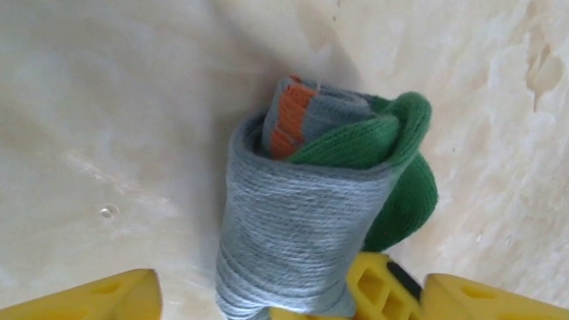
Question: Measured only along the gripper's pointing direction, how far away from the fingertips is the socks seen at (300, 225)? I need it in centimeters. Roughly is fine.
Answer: 2 cm

